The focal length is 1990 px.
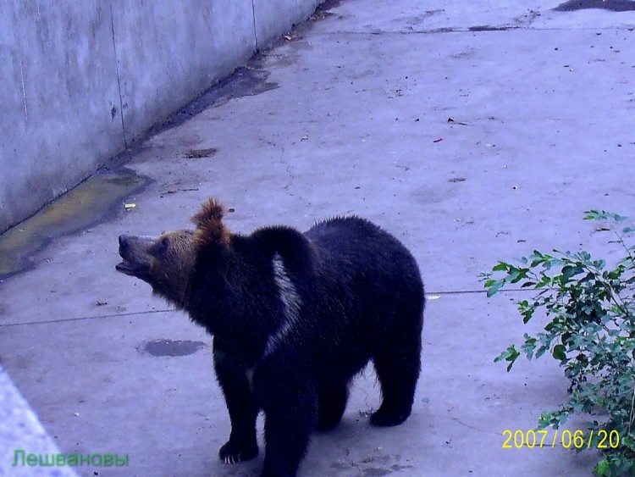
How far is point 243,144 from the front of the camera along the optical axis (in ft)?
58.0

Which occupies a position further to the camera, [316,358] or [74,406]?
[74,406]

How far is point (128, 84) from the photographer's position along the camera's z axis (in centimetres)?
1787

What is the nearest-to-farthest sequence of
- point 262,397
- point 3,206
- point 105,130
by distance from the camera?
1. point 262,397
2. point 3,206
3. point 105,130

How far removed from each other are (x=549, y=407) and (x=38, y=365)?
9.84 feet

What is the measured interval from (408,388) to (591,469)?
3.96ft

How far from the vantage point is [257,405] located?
8.23 m

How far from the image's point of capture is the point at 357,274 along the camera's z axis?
28.3ft

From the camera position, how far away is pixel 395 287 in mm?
8898

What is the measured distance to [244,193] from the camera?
15.4 metres

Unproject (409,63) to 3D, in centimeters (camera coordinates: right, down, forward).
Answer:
(101, -193, 2198)

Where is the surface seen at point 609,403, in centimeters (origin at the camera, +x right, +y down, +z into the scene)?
(118, 67, 805)

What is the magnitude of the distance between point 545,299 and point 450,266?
3553 millimetres

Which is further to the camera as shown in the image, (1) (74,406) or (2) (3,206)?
(2) (3,206)

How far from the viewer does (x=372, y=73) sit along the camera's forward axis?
21.5 metres

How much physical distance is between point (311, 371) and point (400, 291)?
80 cm

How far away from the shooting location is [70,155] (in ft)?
53.1

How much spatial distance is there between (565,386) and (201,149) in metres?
8.42

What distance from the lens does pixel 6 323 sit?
1182 cm

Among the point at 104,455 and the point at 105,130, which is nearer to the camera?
the point at 104,455

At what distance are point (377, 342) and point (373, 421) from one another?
557 millimetres

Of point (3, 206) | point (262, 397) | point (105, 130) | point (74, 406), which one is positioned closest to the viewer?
point (262, 397)

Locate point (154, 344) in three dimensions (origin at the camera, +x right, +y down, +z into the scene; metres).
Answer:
(-0.90, 0.59, 11.05)
